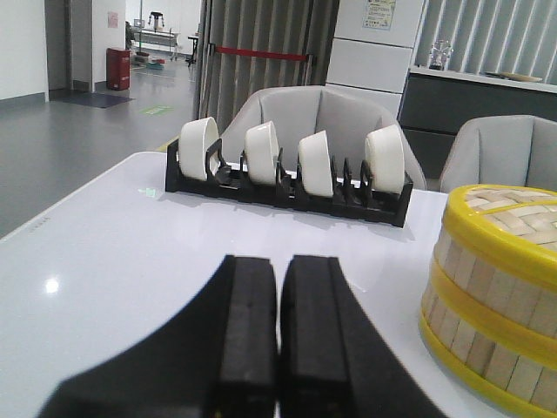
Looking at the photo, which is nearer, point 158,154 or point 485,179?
point 158,154

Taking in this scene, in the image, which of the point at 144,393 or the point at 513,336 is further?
the point at 513,336

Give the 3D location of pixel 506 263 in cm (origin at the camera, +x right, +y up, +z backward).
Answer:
(18.0, -5.8, -34.0)

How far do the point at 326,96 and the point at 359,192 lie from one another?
371 mm

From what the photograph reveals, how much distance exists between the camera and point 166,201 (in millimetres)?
677

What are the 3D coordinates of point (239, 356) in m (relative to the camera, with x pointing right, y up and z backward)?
(-0.007, -0.030, -0.078)

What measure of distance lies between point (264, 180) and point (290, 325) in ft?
2.073

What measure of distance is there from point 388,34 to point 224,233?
284.1cm

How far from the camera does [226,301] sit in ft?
0.304

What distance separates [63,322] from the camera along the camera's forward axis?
0.385 m

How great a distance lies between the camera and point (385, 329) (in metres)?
0.438

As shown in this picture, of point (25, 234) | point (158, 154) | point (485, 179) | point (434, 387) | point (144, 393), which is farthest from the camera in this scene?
point (485, 179)

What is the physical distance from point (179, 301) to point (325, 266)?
359mm

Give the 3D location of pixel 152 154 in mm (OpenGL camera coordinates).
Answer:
(-269, 74, -911)

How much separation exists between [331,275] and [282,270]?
426 millimetres

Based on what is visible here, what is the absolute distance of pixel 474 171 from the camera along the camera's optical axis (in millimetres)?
1016

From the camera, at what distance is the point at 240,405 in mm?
73

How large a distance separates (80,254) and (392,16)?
3002 mm

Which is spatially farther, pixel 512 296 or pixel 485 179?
pixel 485 179

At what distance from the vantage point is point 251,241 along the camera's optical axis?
1.923 ft

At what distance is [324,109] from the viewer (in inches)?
41.56

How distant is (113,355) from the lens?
0.355m

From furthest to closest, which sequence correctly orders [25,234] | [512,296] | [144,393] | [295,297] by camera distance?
[25,234] > [512,296] > [295,297] > [144,393]
